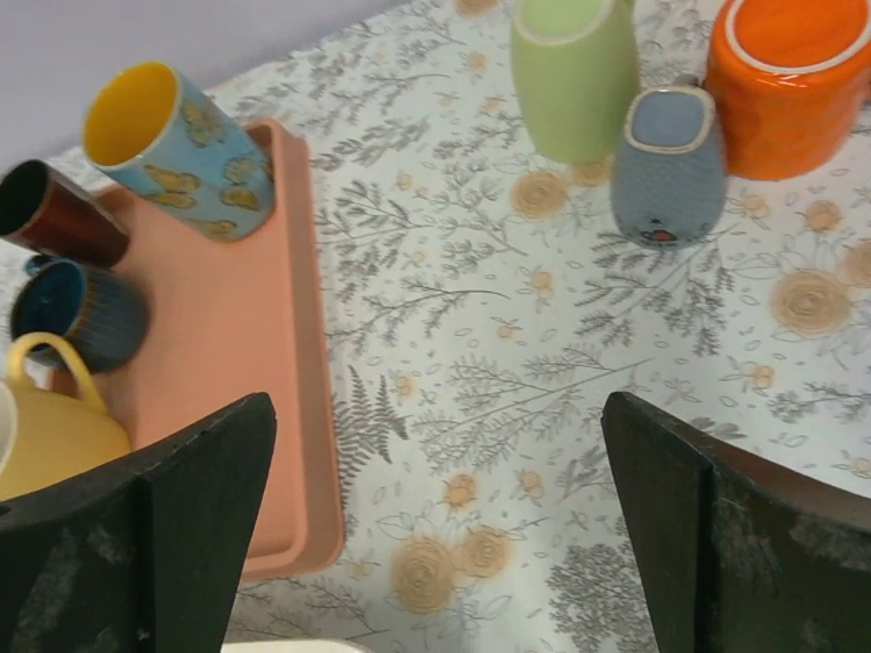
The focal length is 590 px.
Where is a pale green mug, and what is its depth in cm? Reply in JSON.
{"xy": [573, 37], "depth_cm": 32.3}
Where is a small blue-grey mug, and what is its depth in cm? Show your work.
Position in the image: (89, 298)
Edge pixels: (22, 289), (144, 338)
Apparent size = √((144 − 22)² + (338 − 289)²) = 131 px
True size ≈ 9.7 cm
Distance from the camera = focal length × true size / apparent size = 590 × 9.7 / 131 = 43.7 cm
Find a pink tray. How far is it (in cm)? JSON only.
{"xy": [237, 343], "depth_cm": 44.3}
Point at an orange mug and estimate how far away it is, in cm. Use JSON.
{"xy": [798, 48], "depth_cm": 29.8}
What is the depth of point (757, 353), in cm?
33.7
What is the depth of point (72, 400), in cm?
41.0
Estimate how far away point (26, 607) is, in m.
0.062
